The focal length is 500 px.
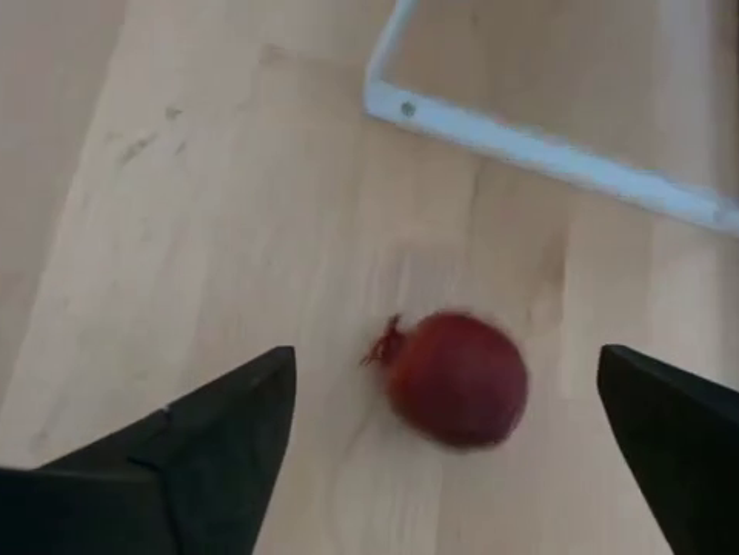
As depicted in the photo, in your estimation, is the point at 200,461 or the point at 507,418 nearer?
the point at 200,461

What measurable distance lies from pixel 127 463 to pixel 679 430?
3.16 inches

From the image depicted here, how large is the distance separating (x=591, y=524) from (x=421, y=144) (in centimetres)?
16.5

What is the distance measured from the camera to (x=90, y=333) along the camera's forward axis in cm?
15.6

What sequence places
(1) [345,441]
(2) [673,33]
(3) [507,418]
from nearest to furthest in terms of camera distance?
(3) [507,418]
(1) [345,441]
(2) [673,33]

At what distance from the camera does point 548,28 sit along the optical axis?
0.235m

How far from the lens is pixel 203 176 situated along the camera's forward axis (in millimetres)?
176

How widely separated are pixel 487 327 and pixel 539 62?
0.146 metres

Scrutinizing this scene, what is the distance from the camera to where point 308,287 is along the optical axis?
178mm

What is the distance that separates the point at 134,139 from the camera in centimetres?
17.2

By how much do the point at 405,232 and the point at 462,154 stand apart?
1.75 inches

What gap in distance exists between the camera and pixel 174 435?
67mm

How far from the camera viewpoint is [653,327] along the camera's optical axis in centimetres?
21.6

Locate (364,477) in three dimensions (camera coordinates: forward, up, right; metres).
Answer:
(0.169, -0.068, -0.002)

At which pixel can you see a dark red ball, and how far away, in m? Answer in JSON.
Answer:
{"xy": [459, 378], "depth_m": 0.144}

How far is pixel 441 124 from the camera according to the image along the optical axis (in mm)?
205

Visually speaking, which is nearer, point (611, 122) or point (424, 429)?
point (424, 429)

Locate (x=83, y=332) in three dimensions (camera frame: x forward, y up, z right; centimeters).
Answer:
(15.6, -1.7, -8.7)
